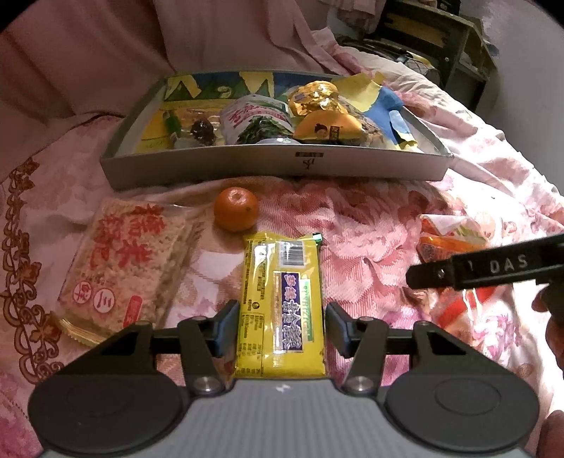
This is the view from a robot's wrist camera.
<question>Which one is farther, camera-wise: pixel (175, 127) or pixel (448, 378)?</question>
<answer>Pixel (175, 127)</answer>
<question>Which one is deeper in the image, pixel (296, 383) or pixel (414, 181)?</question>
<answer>Pixel (414, 181)</answer>
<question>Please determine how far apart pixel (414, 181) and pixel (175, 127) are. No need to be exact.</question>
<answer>Around 27 centimetres</answer>
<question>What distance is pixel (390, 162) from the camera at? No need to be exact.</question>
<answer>Around 23 centimetres</answer>
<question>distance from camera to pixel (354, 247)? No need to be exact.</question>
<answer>Around 20 centimetres</answer>
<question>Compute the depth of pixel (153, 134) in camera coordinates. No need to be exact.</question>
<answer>Around 26 centimetres</answer>
